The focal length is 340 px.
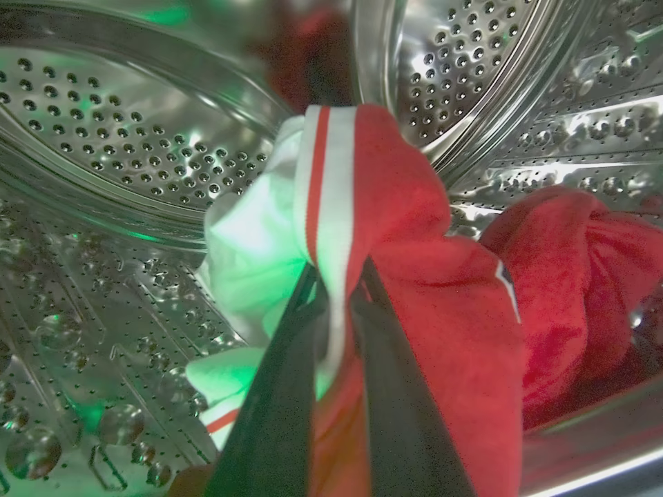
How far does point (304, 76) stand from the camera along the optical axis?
305 millimetres

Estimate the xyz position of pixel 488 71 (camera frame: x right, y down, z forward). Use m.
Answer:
(0.159, -0.180, 0.330)

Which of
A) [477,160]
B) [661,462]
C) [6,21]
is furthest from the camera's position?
[477,160]

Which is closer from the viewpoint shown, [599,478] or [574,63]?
[599,478]

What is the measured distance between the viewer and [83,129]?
0.30 meters

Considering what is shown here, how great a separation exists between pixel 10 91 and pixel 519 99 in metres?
0.46

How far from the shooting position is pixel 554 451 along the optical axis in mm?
153

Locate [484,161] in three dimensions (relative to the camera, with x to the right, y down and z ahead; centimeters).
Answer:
(17.0, -9.7, 37.0)

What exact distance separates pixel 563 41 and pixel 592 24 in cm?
2.6

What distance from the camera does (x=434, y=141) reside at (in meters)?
0.38

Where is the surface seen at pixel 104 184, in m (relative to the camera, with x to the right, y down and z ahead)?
(-0.210, -0.059, 0.316)

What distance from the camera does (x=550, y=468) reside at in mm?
148

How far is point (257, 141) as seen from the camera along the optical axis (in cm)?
35.4

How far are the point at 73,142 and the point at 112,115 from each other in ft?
0.13

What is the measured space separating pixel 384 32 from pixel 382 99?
5.8cm

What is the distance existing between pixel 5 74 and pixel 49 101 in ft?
0.11

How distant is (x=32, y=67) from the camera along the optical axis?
26.9 cm

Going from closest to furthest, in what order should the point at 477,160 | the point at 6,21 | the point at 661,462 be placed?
the point at 661,462
the point at 6,21
the point at 477,160

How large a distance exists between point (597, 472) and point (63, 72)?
1.449 feet

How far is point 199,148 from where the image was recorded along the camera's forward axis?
346mm

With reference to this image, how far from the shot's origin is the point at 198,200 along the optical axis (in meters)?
0.35

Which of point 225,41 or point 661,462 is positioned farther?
point 225,41

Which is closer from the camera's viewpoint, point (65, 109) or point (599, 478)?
point (599, 478)
